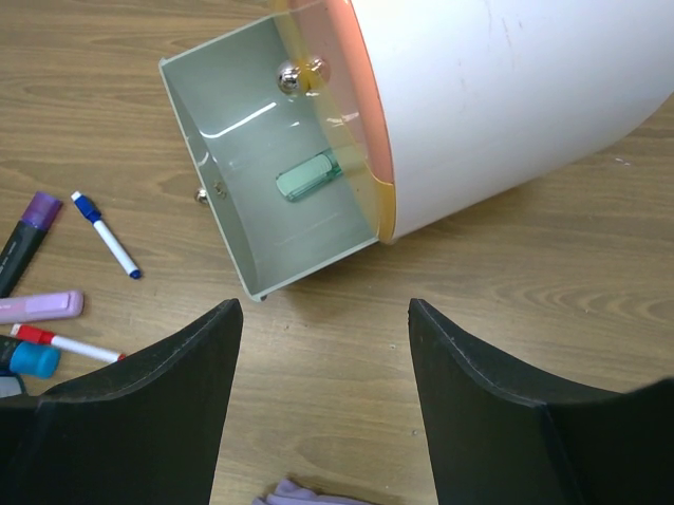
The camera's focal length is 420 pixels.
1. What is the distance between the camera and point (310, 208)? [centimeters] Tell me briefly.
The camera is 36.3 cm from point (310, 208).
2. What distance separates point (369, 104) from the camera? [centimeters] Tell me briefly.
Approximately 16.2 cm.
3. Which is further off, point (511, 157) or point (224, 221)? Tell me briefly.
It would be point (224, 221).
